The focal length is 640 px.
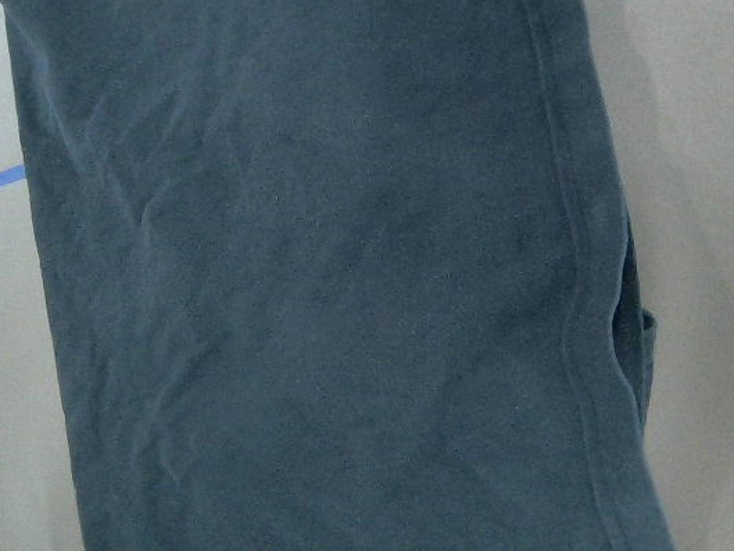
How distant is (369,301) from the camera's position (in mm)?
300

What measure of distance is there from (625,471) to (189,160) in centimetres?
25.9

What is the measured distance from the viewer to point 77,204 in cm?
40.0

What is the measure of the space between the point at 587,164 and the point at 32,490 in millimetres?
423

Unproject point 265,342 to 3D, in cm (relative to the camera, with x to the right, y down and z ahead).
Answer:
(-5.3, 3.5, 33.3)

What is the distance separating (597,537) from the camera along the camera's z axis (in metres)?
0.256

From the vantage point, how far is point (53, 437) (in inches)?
17.04

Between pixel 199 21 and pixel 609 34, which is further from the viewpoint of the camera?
pixel 199 21

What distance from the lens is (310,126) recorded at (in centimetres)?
31.0

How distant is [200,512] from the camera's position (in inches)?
14.10

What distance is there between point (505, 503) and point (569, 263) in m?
0.105

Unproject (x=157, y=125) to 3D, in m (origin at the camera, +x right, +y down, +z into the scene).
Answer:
(-0.118, -0.084, 0.358)

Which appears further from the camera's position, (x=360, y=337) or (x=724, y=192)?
(x=360, y=337)

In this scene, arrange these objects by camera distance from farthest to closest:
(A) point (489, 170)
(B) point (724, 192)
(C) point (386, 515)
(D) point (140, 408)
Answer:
(D) point (140, 408) > (C) point (386, 515) > (A) point (489, 170) > (B) point (724, 192)

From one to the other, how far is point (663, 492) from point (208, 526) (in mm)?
234

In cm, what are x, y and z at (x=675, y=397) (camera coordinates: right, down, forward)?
(11.8, 4.7, 24.9)

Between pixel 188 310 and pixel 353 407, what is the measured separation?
4.53 inches

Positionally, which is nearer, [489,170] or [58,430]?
[489,170]

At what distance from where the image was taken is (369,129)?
294mm

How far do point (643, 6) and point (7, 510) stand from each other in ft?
1.661

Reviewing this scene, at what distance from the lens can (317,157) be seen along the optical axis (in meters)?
0.309

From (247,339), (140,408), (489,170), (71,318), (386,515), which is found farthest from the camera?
(71,318)

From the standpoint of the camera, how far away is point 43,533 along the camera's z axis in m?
0.443
